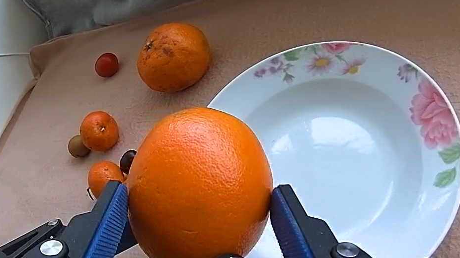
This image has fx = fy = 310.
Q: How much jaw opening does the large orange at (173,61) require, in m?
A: 0.069 m.
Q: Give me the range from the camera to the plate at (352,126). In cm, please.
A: 18.9 cm.
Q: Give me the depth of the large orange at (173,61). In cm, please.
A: 27.0 cm.
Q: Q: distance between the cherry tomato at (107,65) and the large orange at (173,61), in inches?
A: 5.8 in.
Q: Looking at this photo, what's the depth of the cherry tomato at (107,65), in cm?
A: 38.3 cm.
